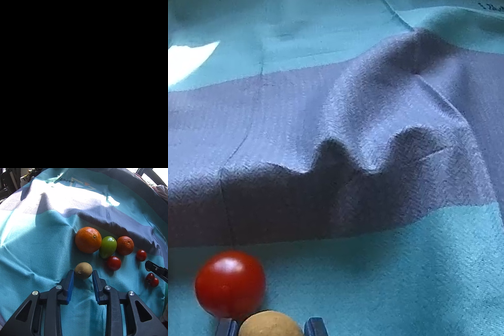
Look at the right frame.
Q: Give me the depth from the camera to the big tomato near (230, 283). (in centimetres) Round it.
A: 11 cm
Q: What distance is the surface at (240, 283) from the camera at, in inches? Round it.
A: 5 in
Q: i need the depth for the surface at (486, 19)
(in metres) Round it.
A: 0.25 m
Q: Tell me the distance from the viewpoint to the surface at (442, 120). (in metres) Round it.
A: 0.14 m
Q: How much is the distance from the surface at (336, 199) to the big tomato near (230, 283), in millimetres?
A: 56 mm
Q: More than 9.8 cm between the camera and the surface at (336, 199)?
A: Yes
